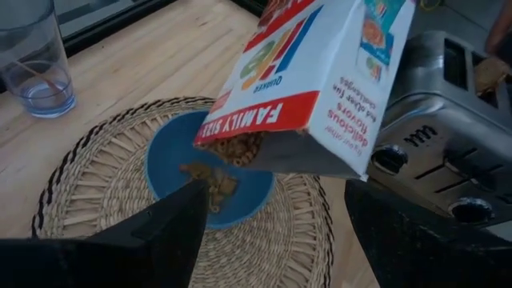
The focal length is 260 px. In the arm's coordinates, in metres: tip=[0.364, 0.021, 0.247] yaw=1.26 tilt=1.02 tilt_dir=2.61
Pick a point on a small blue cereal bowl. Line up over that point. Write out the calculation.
Small blue cereal bowl: pixel (210, 173)
Spot straight below the gripper: (195, 282)
Offset right in the picture ≈ -0.003 m
Offset up in the picture ≈ 0.127 m
Picture right, in the arm's axes = (cos(yaw), sin(yaw)) = (cos(1.26), sin(1.26)) = (0.306, 0.952)
Picture up, in the arm's axes = (-sin(yaw), cos(yaw)) = (-0.952, 0.306)
Move = offset right × picture right + offset up × picture up = -0.003 × (0.306, 0.952) + 0.127 × (-0.952, 0.306) = (-0.122, 0.036) m
Goal = tip + move = (0.364, 0.021) + (-0.122, 0.036) = (0.242, 0.057) m
Distance to move = √((-0.122)² + 0.036²) = 0.127 m
Already lined up (within 0.02 m)? 0.127 ≥ 0.02, so no
